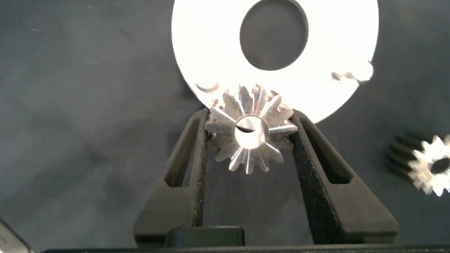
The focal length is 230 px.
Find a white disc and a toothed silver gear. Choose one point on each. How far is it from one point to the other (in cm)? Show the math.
White disc: pixel (216, 67), depth ≈ 16.1 cm
Toothed silver gear: pixel (432, 182), depth ≈ 15.6 cm
Offset in the image plane ≈ 16.9 cm
Depth offset = 16.1 − 15.6 = 0.5 cm
Straight-line distance = √(offset in the image plane² + depth offset²) = √(16.9² + 0.5²) = 16.9 cm
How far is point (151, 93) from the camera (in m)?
0.17
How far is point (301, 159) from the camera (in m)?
0.10
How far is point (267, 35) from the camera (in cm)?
16.1
